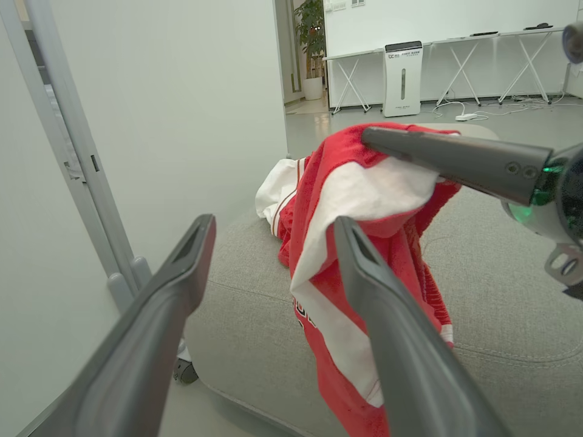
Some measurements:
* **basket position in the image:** no basket in this image
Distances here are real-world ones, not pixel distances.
* **measured distance point (541, 156) to point (335, 37):** 4.055 m
* **camera-to-held garment @ (362, 195) distance:** 0.144 m
